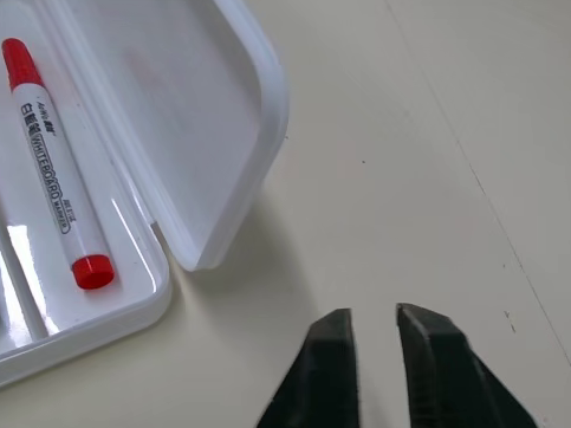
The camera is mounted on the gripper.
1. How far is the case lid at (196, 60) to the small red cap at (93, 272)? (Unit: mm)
Around 82 millimetres.
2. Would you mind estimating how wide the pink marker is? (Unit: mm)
Around 14 millimetres.
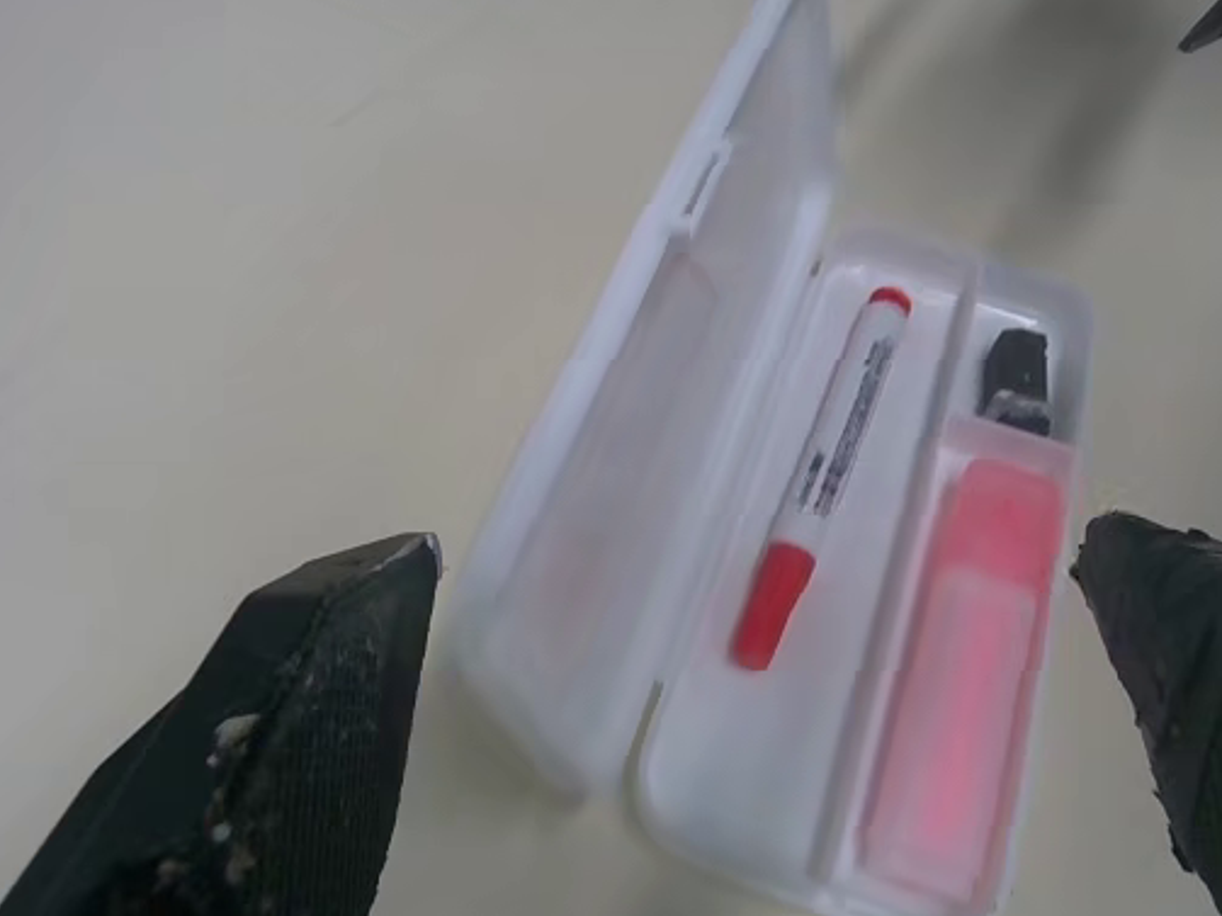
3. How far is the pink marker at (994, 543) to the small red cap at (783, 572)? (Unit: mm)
Around 55 millimetres.
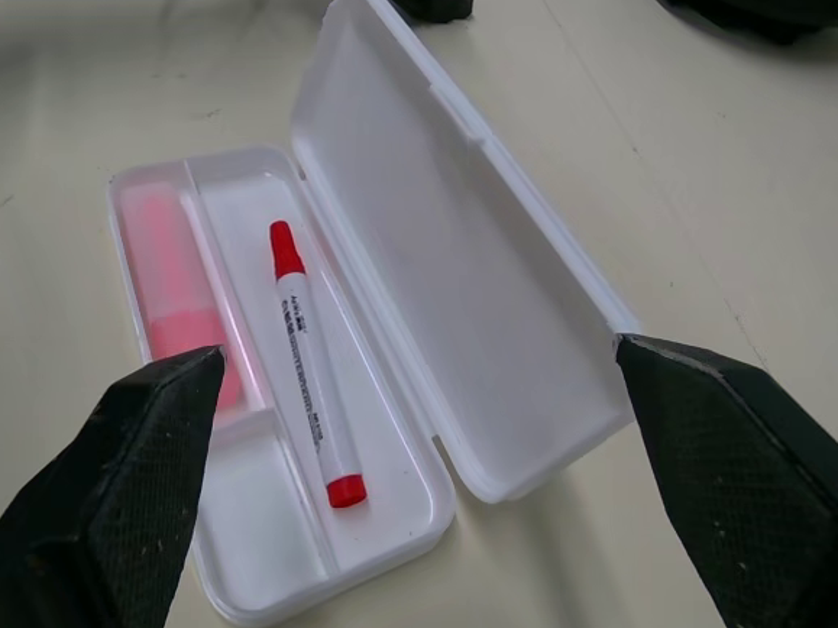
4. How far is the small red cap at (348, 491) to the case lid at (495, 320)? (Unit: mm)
Around 78 millimetres.
